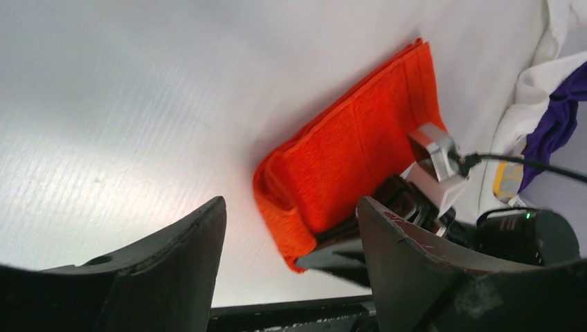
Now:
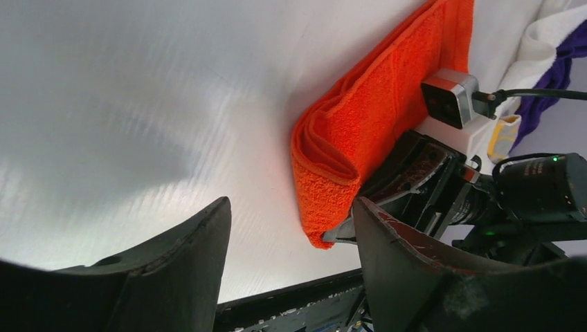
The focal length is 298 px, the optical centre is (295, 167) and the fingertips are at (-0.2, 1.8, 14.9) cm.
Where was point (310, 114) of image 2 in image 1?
[272, 155]
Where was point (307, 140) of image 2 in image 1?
[264, 177]
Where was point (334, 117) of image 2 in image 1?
[291, 157]
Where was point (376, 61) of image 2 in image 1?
[334, 111]
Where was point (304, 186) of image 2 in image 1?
[264, 215]
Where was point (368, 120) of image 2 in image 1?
[330, 160]
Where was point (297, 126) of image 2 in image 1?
[259, 165]
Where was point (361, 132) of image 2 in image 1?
[322, 169]
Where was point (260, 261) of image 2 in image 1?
[241, 276]
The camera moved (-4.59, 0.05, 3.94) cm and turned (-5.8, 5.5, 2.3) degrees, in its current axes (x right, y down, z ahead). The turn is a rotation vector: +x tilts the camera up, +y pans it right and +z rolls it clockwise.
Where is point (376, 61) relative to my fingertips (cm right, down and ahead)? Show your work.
In image 1: (334, 111)
Lens distortion: small
With the camera's turn undone = (334, 111) rotated by (5.8, -5.5, -2.3) degrees = (303, 79)
Disparity in x = 303 − 376 = -73 px
Pixels from centre = 303 − 295 = 8 px
Depth = (focal length × move right − pixels from centre × move ahead) ÷ disparity = (298 × (-4.59) − 8 × 3.94) ÷ (-73) = (-1367.82 − 31.52) ÷ (-73) = -1399.34 ÷ (-73) = 19.2 cm
Right of the camera = (x − centre x) × depth ÷ focal length = (376 − 295) × 19.2 ÷ 298 = 5.2 cm
Down from the camera = (y − centre y) × depth ÷ focal length = (61 − 167) × 19.2 ÷ 298 = -6.8 cm
From the fingertips = (right, down, depth) − fingertips = (5.2, -6.8, 19.2) − (-0.2, 1.8, 14.9) = (5.4, -8.6, 4.3) cm
Between the fingers? no
